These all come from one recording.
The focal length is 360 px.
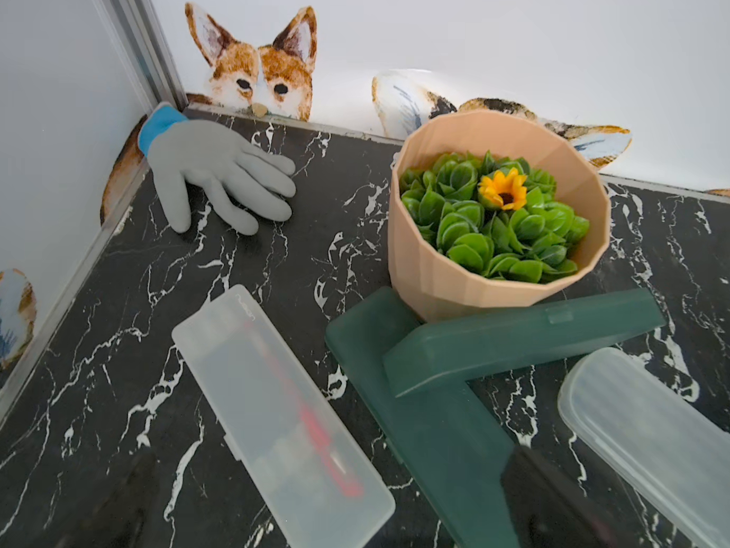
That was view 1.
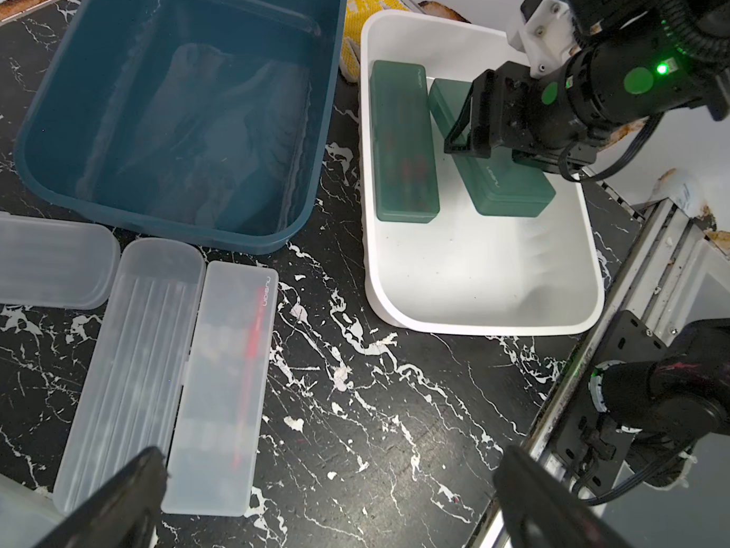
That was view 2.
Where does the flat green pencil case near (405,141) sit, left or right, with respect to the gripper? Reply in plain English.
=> That's right.
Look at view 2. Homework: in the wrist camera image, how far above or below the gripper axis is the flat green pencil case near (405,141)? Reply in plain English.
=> Target offset 2.6 centimetres up.
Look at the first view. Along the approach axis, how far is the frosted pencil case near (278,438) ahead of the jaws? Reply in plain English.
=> I'd say 10.9 centimetres.
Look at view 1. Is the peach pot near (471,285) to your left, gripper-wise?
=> Nope.
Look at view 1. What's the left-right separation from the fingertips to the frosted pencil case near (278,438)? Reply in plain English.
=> Something like 3.9 centimetres left.
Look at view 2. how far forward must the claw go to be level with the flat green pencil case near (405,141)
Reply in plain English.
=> 33.0 centimetres along the approach axis.
